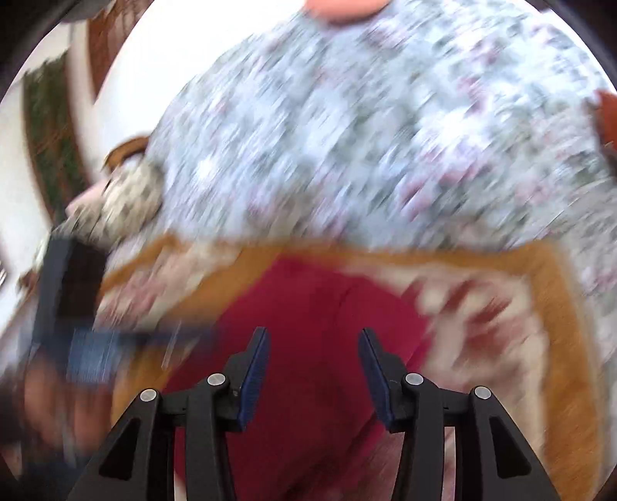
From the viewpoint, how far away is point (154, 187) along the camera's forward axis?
2.151 ft

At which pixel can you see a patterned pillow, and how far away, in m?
[130,193], 0.580 m

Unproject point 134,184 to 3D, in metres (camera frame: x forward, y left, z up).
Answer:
(0.583, 0.576, 0.293)

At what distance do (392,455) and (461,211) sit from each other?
0.314 meters

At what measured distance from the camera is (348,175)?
1.209 feet

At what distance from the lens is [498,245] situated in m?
0.266

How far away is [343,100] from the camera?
339 mm

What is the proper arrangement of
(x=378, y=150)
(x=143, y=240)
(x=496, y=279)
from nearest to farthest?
(x=496, y=279)
(x=378, y=150)
(x=143, y=240)

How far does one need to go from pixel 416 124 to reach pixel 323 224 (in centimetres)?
23.9

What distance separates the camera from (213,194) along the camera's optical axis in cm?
55.9

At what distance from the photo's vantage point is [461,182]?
10.72 inches

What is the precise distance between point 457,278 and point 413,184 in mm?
156

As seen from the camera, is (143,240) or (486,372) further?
(143,240)

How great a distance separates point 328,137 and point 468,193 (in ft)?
0.828

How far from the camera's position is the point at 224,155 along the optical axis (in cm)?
52.1

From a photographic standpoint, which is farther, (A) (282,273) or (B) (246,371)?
(A) (282,273)

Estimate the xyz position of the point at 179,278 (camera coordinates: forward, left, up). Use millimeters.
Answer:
(458, 282, -12)

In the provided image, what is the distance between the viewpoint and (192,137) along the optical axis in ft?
1.844
